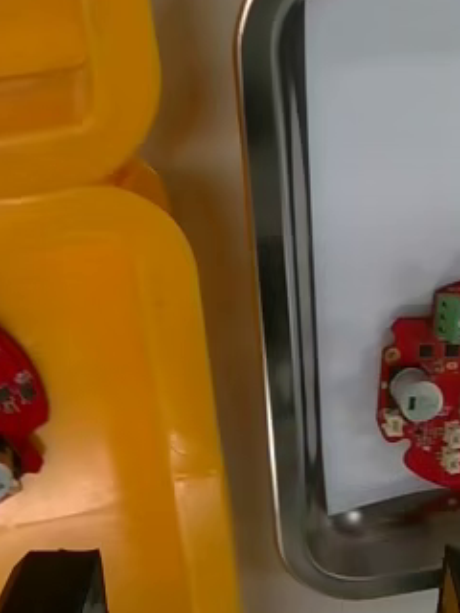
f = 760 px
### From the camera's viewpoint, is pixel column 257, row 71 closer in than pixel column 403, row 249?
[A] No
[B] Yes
B

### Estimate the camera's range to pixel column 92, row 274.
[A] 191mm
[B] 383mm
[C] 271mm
C

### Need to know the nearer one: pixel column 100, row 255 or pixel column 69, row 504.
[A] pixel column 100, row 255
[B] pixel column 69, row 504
A

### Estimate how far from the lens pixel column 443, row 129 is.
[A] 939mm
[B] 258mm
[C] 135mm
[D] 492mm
B

